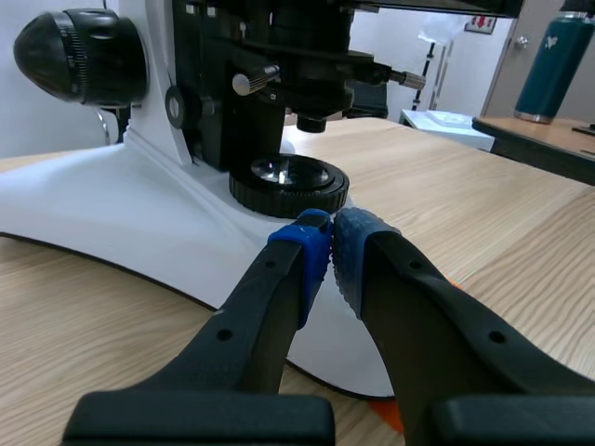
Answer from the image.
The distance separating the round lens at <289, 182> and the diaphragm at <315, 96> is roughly 43 millimetres.
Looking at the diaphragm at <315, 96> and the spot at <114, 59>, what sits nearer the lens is the diaphragm at <315, 96>.
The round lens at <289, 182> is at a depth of 183 millimetres.
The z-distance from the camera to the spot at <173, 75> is 212 millimetres.
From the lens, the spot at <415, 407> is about 101 millimetres away.
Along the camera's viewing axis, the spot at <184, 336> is 200 millimetres out.
